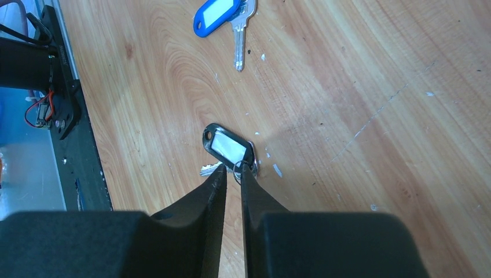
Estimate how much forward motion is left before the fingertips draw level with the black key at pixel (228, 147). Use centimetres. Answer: It's 2.2 centimetres.
